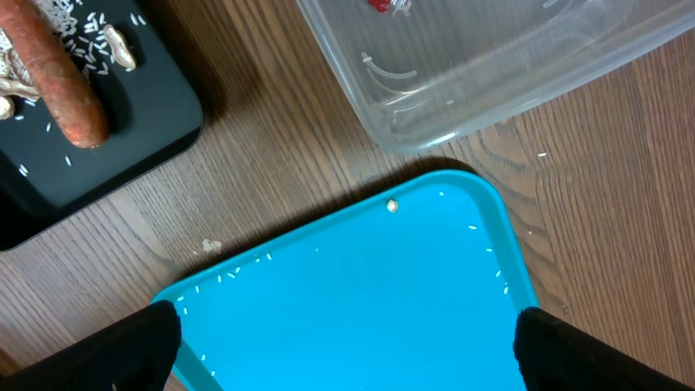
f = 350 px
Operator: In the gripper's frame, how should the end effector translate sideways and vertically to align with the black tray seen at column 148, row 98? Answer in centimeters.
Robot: left by 13.7 centimeters; up by 2.7 centimeters
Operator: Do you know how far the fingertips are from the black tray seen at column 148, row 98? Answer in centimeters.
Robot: ~22.3 centimeters
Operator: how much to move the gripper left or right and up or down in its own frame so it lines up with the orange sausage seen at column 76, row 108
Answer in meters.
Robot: left by 0.170 meters; up by 0.026 meters
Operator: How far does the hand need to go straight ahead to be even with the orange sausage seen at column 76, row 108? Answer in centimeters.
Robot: ~14.8 centimeters
